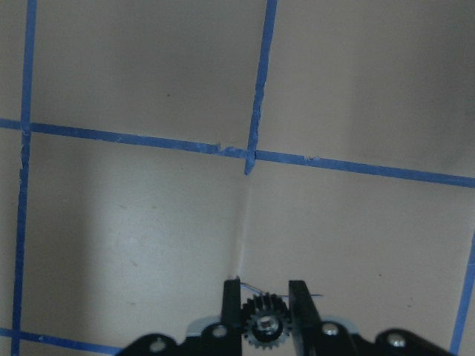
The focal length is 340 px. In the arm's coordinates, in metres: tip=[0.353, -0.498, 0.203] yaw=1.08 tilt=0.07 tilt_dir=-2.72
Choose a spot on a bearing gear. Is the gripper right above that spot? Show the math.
Bearing gear: pixel (262, 325)
Where the gripper would land: (265, 304)
Error right in the image: about -0.001 m
Error up in the image: about -0.006 m
Image right, in the arm's axes = (cos(yaw), sin(yaw)) = (cos(1.08), sin(1.08)) = (0.471, 0.882)
Image up, in the arm's axes = (-sin(yaw), cos(yaw)) = (-0.882, 0.471)
Move = error right * image right + error up * image up = -0.001 * (0.471, 0.882) + (-0.006) * (-0.882, 0.471) = (0.005, -0.004) m
New position = tip + move = (0.353, -0.498) + (0.005, -0.004) = (0.358, -0.502) m
Length of the move = sqrt(0.005^2 + (-0.004)^2) = 0.006 m
Lined up (within 0.02 m)? 0.006 < 0.02, so yes
